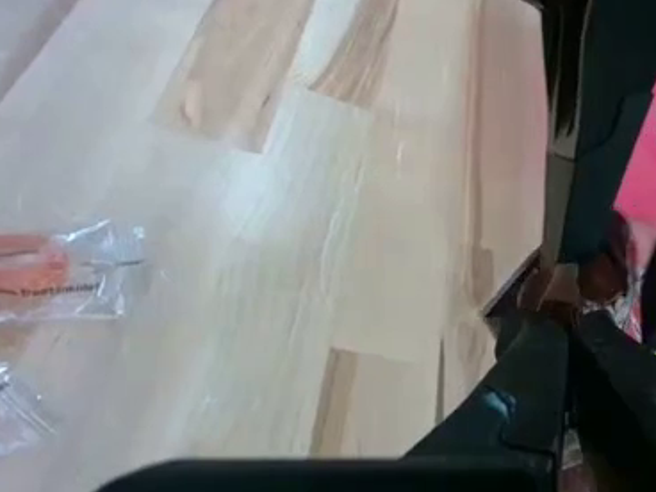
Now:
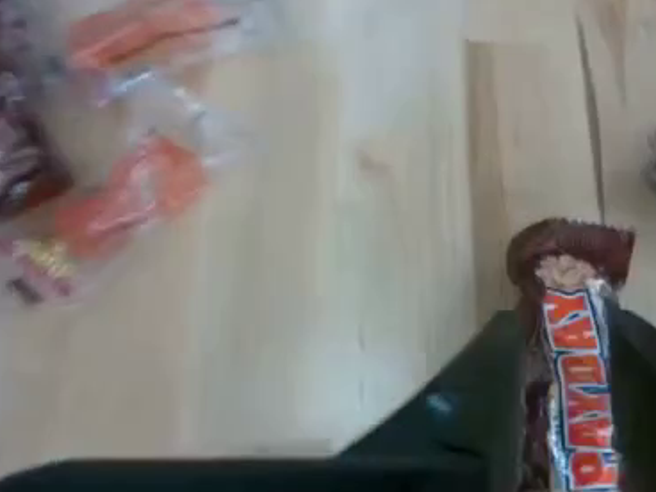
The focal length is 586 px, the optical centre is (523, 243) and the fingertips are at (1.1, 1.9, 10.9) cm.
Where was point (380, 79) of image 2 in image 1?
[231, 377]
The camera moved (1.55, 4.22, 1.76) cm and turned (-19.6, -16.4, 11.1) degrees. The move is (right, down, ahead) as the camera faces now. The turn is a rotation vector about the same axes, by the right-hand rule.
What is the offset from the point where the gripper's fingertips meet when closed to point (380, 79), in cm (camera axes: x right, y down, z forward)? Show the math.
In image 1: (231, 377)
Lens distortion: small
With the camera's turn undone = (231, 377) rotated by (19.6, 16.4, -11.1) degrees = (433, 204)
Disparity in y = 204 − 79 = 125 px
Pixels from centre = 204 − 243 = -39 px
Depth = (focal length × move down − pixels from centre × move ahead) ÷ disparity = (586 × 4.22 − (-39) × 1.76) ÷ 125 = (2472.92 − (-68.64)) ÷ 125 = 2541.56 ÷ 125 = 20.3 cm
Right of the camera = (x − centre x) × depth ÷ focal length = (380 − 523) × 20.3 ÷ 586 = -5.0 cm
Down from the camera = (y − centre y) × depth ÷ focal length = (79 − 243) × 20.3 ÷ 586 = -5.7 cm
Offset = (right, down, depth) − fingertips = (-5.0, -5.7, 20.3) − (1.1, 1.9, 10.9) = (-6.1, -7.6, 9.4) cm
Would closing now pinch that exact spot? no
